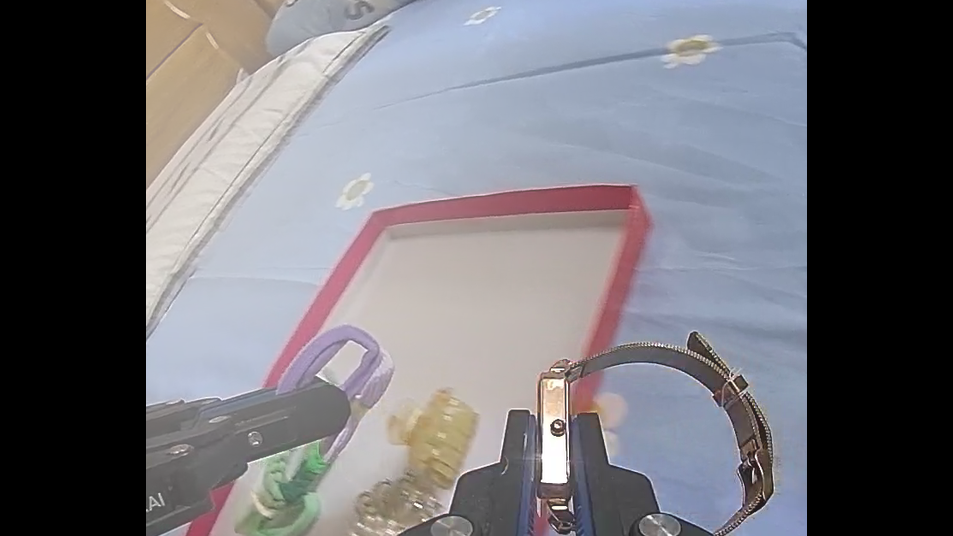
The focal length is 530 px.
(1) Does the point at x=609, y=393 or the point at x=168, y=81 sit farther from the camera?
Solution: the point at x=168, y=81
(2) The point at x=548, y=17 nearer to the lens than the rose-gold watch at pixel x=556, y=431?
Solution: nope
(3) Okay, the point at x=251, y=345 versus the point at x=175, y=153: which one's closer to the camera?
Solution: the point at x=251, y=345
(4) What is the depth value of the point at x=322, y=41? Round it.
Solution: approx. 81 cm
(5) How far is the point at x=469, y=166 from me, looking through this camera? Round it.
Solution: approx. 41 cm
